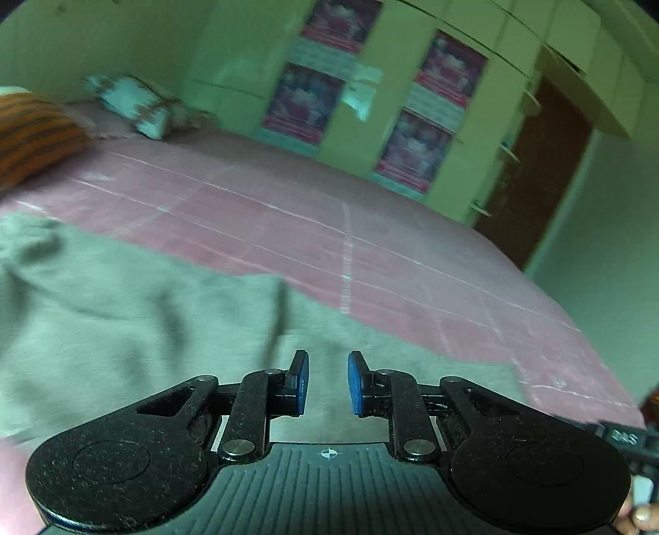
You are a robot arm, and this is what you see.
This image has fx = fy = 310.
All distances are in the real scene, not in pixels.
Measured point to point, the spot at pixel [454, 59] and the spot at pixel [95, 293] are 209.7 cm apart.
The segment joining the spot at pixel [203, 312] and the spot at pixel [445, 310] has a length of 37.7 cm.
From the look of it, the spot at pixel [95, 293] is 20.9 cm from the camera.
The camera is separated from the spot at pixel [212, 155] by 73.6 cm.
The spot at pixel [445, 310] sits 48.0 cm from the camera.
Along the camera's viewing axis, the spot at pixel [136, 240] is 32.0 cm out.
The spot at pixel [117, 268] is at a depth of 24.3 cm.
